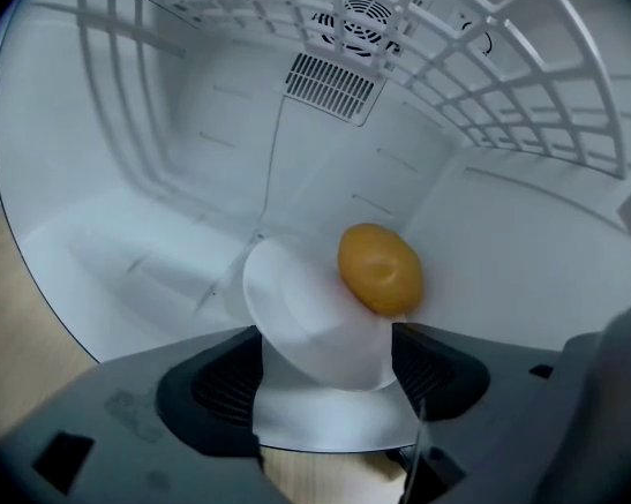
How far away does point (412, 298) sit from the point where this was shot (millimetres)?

126

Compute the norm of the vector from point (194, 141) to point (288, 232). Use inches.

6.4

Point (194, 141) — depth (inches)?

6.4

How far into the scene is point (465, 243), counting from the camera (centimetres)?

12.0

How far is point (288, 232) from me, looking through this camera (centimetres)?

22.0

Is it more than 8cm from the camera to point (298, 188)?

Yep.

